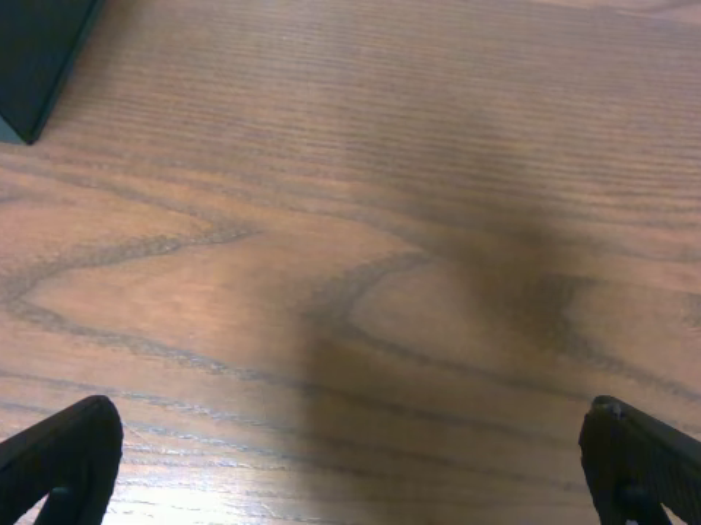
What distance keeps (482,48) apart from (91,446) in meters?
0.27

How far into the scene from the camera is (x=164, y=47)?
0.26m

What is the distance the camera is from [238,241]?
8.64 inches

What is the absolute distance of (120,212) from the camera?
0.725 ft

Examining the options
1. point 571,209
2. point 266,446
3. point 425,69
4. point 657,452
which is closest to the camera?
point 657,452

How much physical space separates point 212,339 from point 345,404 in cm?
6.3

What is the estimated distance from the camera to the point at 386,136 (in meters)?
0.25

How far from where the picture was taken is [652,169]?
248 millimetres

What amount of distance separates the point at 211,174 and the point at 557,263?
6.78 inches

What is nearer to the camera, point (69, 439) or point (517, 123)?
point (69, 439)

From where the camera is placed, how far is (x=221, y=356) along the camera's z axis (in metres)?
0.20

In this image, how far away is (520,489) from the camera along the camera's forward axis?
0.618ft

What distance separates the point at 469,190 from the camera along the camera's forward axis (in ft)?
0.78

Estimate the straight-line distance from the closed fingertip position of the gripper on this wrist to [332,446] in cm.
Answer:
10.3

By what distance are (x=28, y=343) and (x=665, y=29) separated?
383 mm

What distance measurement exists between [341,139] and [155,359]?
13.7 centimetres

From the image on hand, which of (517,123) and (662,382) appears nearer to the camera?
(662,382)

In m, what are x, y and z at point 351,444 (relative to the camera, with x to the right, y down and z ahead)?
(0.000, 0.073, 0.191)

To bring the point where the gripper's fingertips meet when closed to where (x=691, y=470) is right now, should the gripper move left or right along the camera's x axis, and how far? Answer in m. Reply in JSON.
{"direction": "right", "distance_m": 0.048}

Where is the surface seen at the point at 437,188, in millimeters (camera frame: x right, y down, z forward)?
(43, -37, 236)

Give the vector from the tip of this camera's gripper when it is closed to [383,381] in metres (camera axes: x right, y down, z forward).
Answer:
(0.014, 0.016, 0.106)

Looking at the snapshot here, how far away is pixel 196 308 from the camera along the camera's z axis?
207 mm

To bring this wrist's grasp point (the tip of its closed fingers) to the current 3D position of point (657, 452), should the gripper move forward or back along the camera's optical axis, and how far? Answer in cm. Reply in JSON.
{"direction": "back", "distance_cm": 2.2}

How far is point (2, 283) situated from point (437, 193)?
0.20 m

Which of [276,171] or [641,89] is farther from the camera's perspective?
[641,89]

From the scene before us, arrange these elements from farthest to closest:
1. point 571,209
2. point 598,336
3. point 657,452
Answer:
point 571,209 > point 598,336 > point 657,452

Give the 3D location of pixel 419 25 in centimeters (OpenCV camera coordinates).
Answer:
(4.1, -13.9, 27.6)
